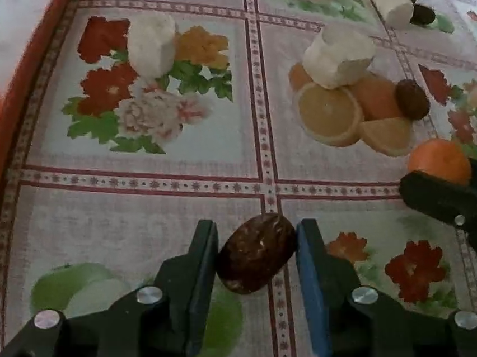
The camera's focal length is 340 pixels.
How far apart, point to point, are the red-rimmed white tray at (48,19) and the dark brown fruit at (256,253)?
15.0 cm

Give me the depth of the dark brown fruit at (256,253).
10.9 cm

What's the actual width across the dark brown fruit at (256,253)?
2.0 cm

